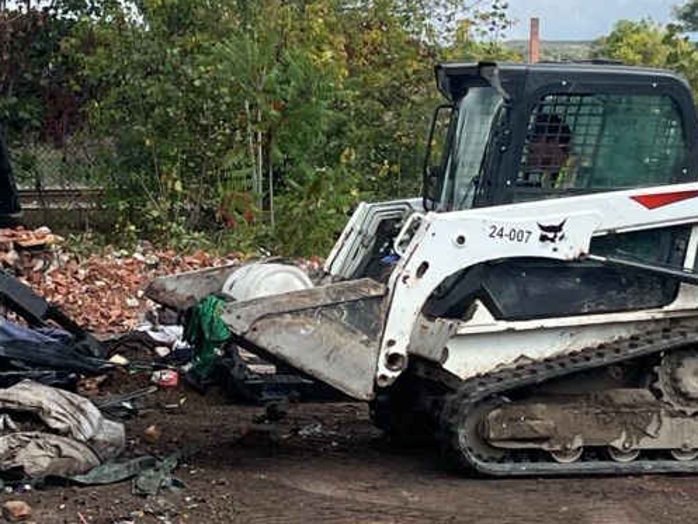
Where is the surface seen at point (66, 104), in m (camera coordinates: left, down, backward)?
(3.79, -2.12, -19.02)

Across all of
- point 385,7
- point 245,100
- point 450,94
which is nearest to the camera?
point 450,94

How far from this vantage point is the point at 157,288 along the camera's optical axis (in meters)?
10.3

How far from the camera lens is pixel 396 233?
387 inches

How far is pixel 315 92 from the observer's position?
17.0 meters

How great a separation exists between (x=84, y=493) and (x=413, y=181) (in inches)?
435

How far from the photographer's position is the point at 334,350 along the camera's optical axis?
8.18m

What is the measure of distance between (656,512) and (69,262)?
8.70m

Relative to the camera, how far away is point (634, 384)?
882cm

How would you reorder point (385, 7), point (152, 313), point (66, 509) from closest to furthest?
point (66, 509), point (152, 313), point (385, 7)

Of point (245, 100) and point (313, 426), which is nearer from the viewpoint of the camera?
point (313, 426)

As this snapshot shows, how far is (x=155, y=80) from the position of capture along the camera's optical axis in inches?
698

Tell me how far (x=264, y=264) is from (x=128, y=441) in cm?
150

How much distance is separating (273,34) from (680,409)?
989cm

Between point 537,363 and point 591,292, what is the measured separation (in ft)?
1.80

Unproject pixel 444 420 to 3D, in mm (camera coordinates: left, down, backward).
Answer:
(-561, 933, -8376)

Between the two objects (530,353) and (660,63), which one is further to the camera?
(660,63)

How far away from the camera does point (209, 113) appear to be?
1740 cm

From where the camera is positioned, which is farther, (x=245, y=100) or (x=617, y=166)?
(x=245, y=100)

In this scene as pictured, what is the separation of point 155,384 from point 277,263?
2.21 m

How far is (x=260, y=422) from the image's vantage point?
10219 mm

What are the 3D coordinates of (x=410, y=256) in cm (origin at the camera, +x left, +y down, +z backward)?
(-35, -3, -822)

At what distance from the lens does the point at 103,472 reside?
8.14 metres
